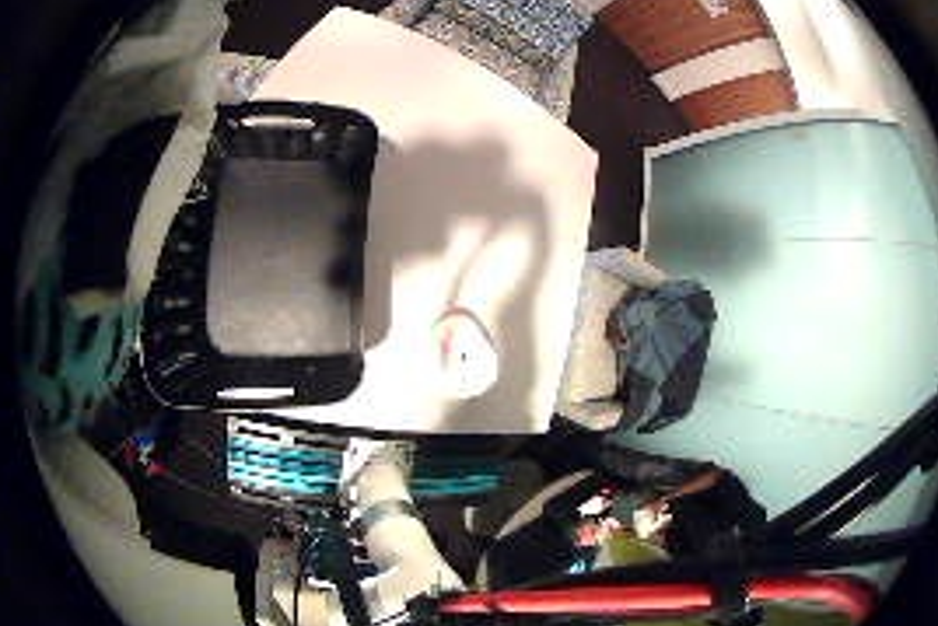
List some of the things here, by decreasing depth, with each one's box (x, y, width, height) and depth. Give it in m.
dark blue cloth: [609, 280, 109, 154], 1.269 m
white chair: [556, 248, 109, 182], 1.182 m
white round object: [434, 308, 63, 91], 0.397 m

